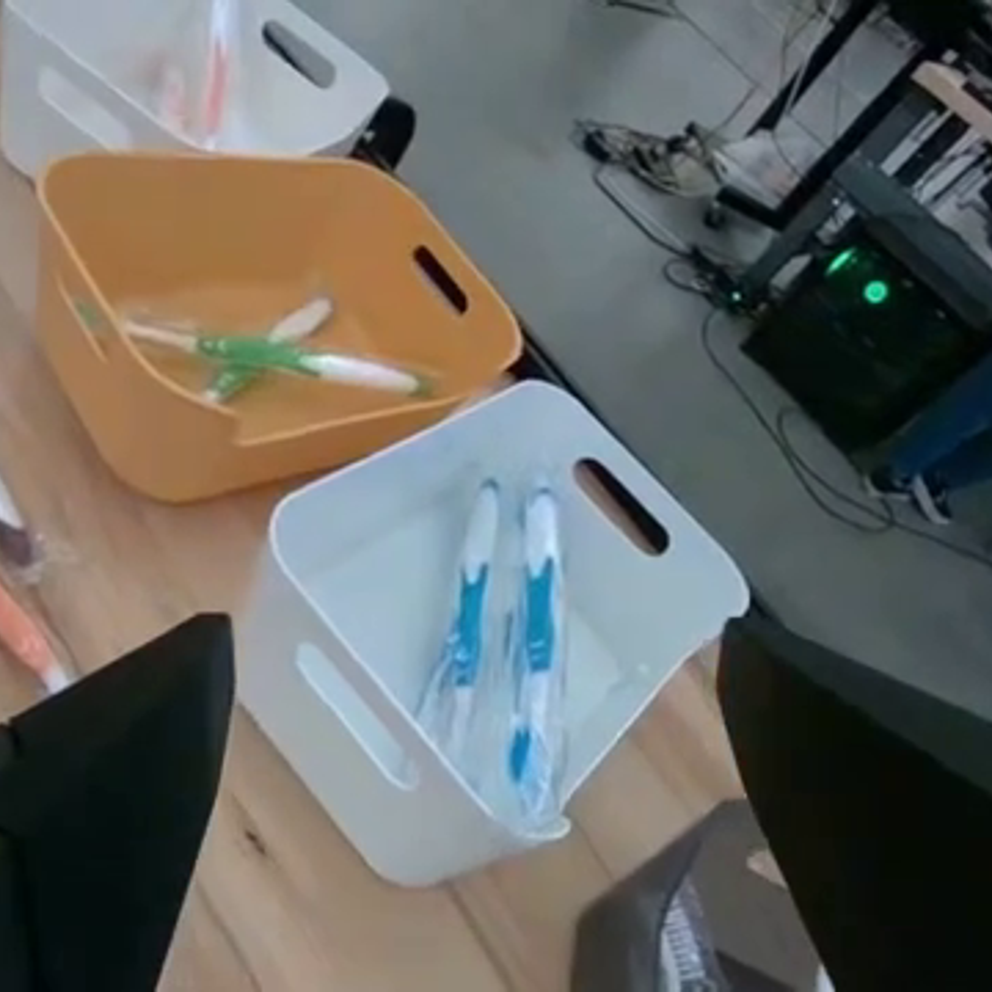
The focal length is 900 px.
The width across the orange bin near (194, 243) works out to 21.9 centimeters.
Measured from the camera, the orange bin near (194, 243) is 43.7 centimeters away.
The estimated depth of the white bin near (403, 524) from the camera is 42.0 centimeters.
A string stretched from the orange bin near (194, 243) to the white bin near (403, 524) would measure 17.1 centimeters.
